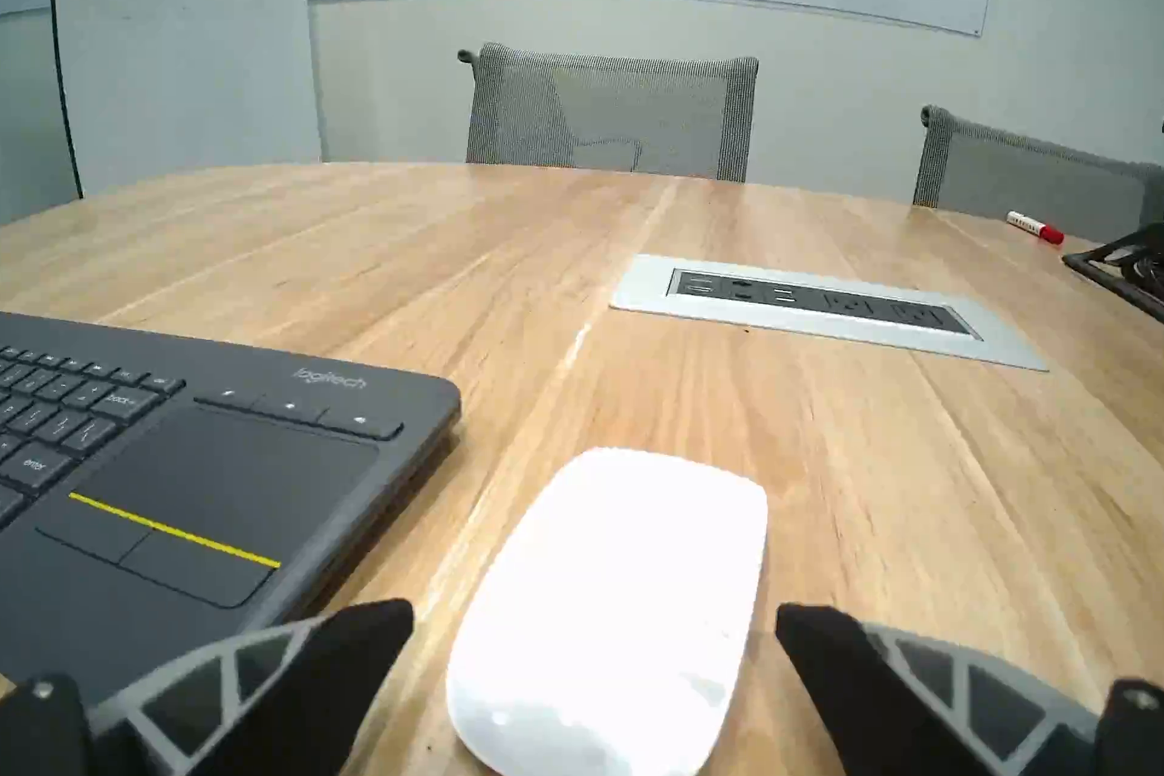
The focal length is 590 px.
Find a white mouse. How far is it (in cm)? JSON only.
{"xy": [598, 646], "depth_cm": 11.9}
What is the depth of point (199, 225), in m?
0.48
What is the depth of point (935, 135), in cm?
81.2
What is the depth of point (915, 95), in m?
2.06
